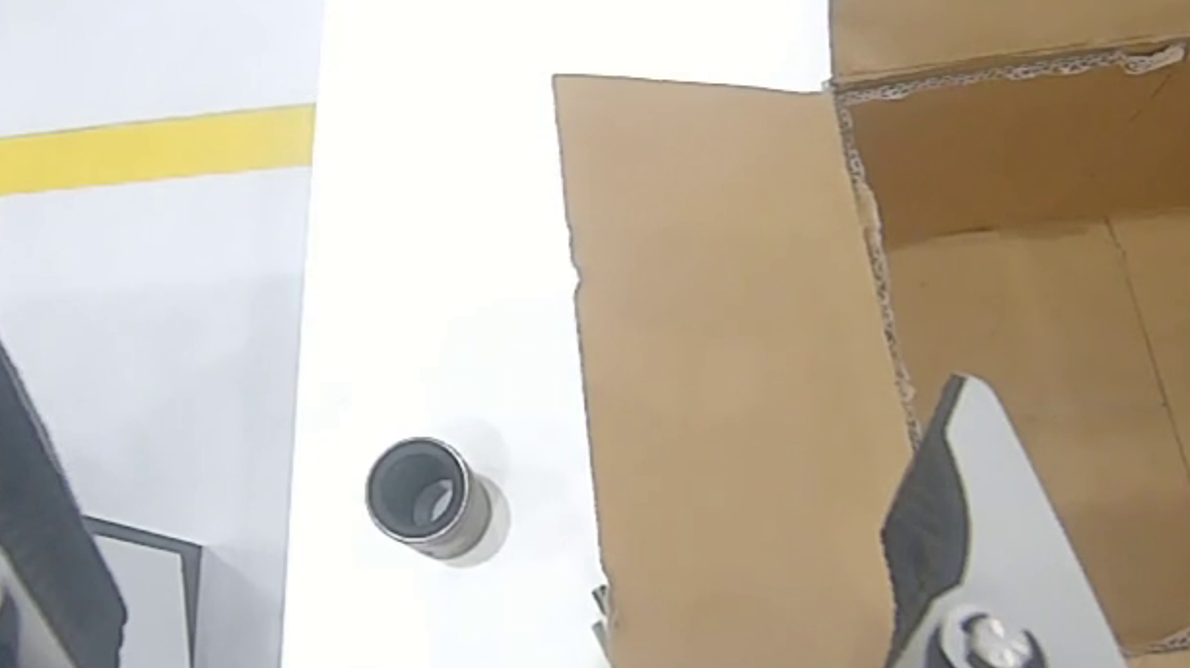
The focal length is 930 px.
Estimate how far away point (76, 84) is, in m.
1.40
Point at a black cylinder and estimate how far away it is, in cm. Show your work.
Location: (429, 500)
Opposite edges: (395, 536), (466, 465)
Size in the image = √((466 − 395)² + (536 − 465)²) = 100 px
True size ≈ 4.7 cm
Distance from the camera = focal length × true size ÷ size in the image = 930 × 4.7 ÷ 100 = 43.7 cm
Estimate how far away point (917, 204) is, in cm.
47.9
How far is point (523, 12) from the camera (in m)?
0.61
